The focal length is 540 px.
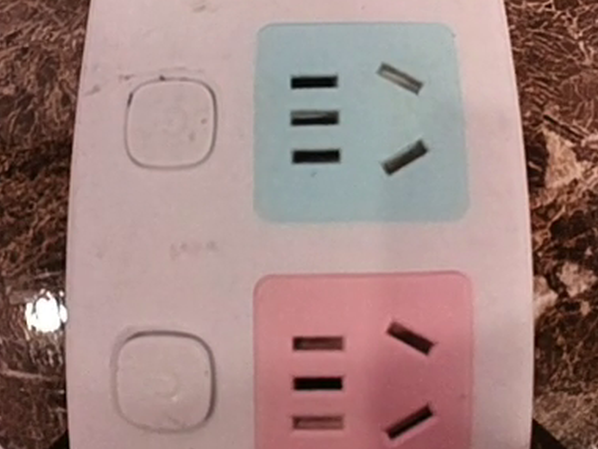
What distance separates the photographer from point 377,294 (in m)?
0.082

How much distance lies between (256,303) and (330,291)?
1.1 cm

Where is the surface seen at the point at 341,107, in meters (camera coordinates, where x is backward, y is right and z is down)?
(-0.086, 0.007, -0.019)

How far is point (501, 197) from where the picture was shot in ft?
0.277

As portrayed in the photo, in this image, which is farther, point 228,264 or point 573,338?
point 573,338

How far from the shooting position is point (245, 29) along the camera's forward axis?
0.087 m

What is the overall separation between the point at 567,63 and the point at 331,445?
0.364ft

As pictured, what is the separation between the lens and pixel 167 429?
0.262 ft

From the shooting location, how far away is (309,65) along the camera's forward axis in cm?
8.6

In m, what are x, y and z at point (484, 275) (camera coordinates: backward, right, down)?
(-0.083, 0.030, 0.008)

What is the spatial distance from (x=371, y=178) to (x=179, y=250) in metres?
0.032

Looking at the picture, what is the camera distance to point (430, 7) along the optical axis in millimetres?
88

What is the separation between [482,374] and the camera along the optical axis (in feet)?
0.266

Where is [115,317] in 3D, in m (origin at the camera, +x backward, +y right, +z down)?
(-0.082, -0.029, 0.015)

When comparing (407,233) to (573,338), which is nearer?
(407,233)

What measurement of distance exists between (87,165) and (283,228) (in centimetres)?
3.5

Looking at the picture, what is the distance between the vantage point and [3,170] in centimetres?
11.3

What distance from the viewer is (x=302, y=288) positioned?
3.24 inches

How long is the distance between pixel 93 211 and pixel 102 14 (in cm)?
3.6

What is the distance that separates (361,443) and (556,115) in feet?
0.307
